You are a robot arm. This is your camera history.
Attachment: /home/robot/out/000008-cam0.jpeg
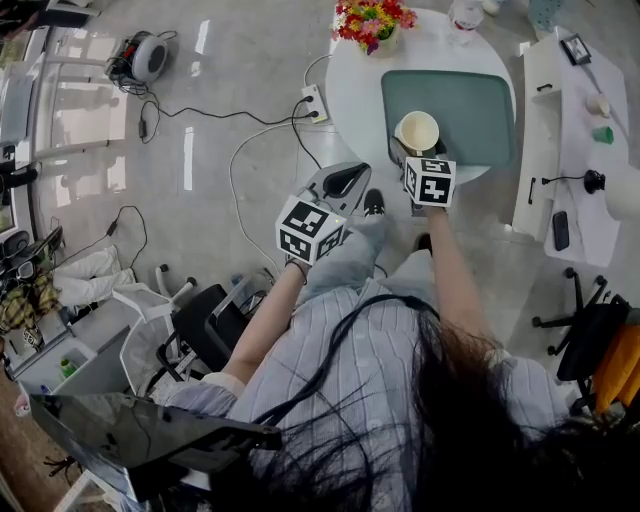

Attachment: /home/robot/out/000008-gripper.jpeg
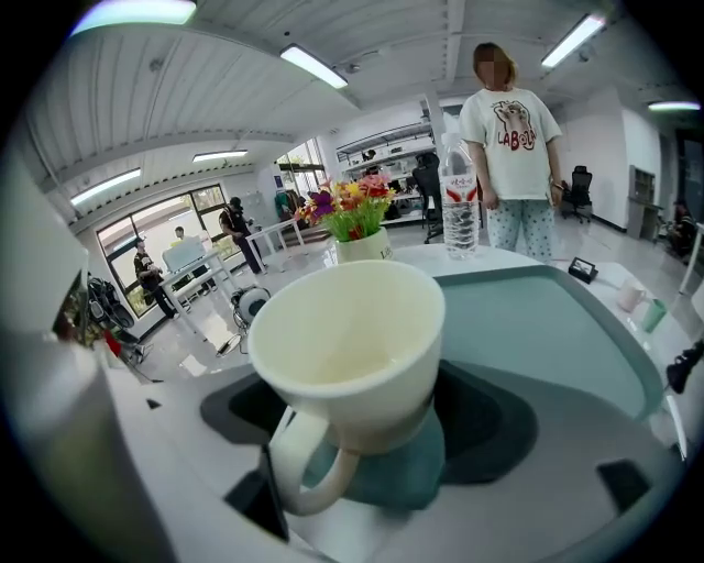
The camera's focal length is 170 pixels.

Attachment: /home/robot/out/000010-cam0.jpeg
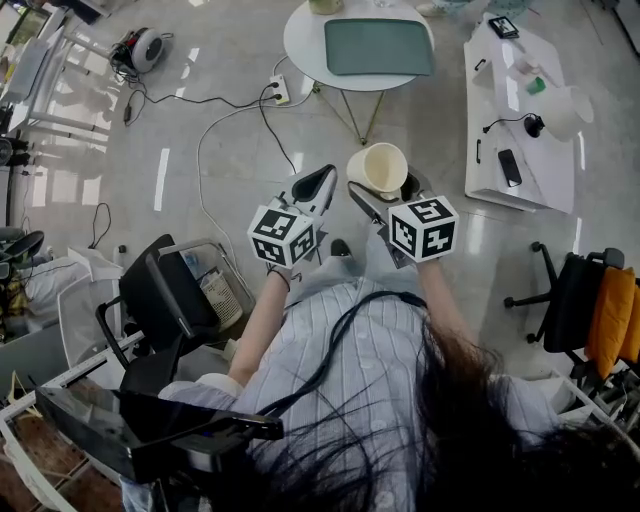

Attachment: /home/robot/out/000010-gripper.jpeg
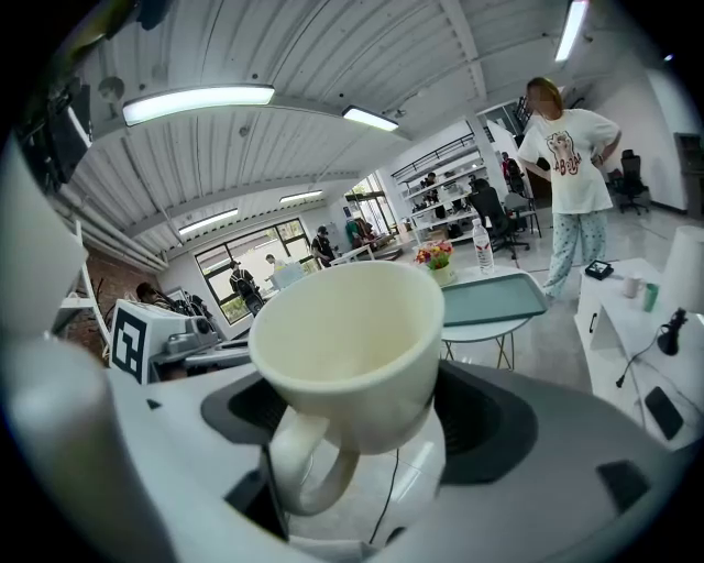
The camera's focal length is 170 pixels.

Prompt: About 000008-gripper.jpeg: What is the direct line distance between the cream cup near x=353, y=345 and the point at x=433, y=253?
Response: Approx. 30.6 cm

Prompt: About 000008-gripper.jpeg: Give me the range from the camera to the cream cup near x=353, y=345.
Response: Approx. 10.7 cm

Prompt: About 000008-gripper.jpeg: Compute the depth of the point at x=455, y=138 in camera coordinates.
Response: Approx. 20.2 cm

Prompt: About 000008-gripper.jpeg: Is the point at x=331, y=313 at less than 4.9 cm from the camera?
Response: No

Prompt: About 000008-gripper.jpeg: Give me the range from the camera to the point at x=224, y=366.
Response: Approx. 109.0 cm

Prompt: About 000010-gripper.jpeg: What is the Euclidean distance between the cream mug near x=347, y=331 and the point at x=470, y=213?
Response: Approx. 392.3 cm

